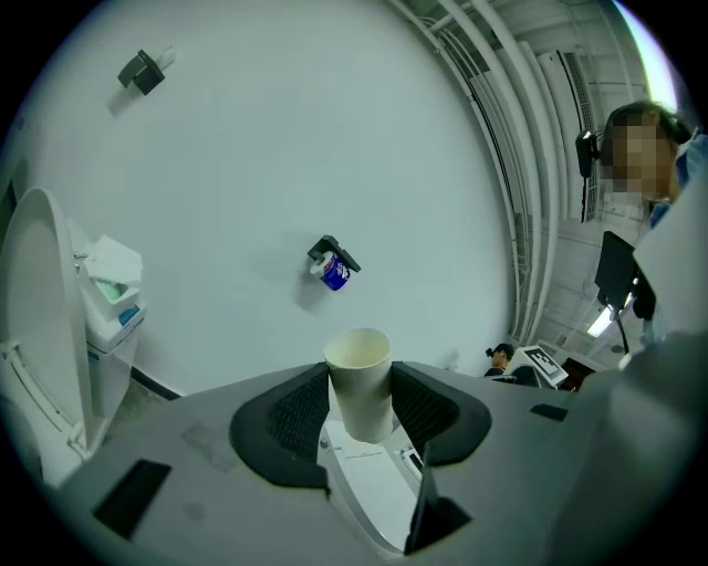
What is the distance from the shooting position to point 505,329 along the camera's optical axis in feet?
7.980

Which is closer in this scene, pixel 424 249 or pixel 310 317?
pixel 310 317

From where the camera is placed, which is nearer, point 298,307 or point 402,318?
point 298,307

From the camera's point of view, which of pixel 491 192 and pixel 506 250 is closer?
pixel 491 192

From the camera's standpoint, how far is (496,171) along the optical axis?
3.455 ft

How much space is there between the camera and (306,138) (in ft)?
1.533

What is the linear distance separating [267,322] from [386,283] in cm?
55.9

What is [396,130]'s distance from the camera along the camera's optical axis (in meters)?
0.596

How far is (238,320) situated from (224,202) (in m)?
0.414

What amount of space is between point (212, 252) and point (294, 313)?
37.1 centimetres

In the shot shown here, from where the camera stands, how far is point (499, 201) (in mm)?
1170

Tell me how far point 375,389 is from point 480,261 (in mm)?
1522

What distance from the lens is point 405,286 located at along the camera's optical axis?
87.6 centimetres

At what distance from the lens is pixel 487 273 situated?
1.336 m

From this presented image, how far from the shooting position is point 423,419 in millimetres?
72

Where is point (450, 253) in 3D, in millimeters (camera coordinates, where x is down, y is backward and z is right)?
(-175, -986, 599)

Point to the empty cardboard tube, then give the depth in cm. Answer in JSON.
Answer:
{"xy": [361, 387], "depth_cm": 9.8}

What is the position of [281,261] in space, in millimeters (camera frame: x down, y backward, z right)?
(-70, -563, -270)
